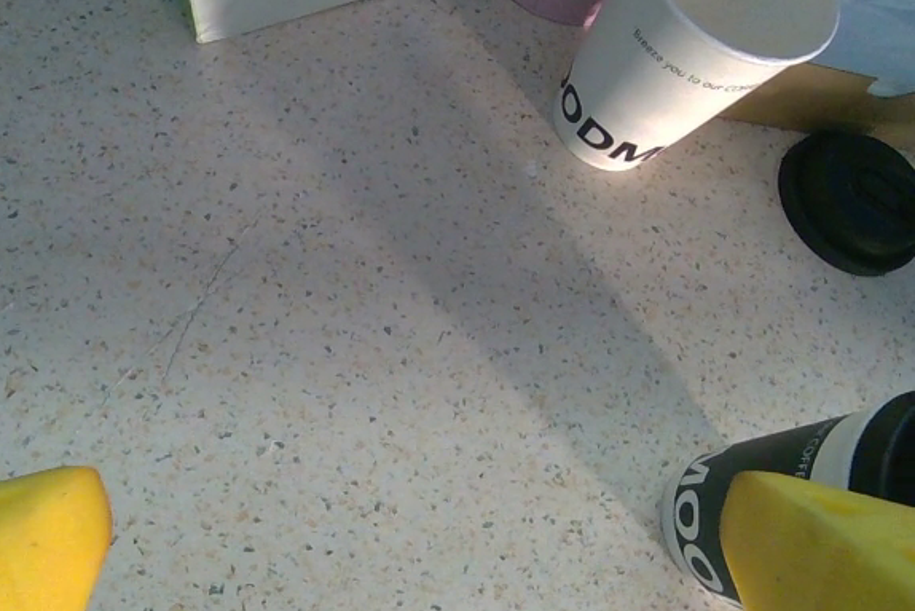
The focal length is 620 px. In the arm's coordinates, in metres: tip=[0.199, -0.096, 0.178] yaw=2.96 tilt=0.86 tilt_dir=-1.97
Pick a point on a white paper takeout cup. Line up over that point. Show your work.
White paper takeout cup: pixel (692, 39)
Where the gripper would land: (313, 505)
Gap right in the picture ≈ 0.123 m
Gap up in the picture ≈ 0.163 m
Picture right, in the arm's axes = (cos(yaw), sin(yaw)) = (cos(2.96), sin(2.96)) = (-0.984, 0.181)
Picture up, in the arm's axes = (-sin(yaw), cos(yaw)) = (-0.181, -0.984)
Move = gap right · picture right + gap up · picture up = 0.123 · (-0.984, 0.181) + 0.163 · (-0.181, -0.984) = (-0.151, -0.138) m
Goal = tip + move = (0.199, -0.096) + (-0.151, -0.138) = (0.048, -0.234) m
Length of the move = √((-0.151)² + (-0.138)²) = 0.205 m
Lined up to begin with (within 0.02 m)? 0.205 ≥ 0.02, so no
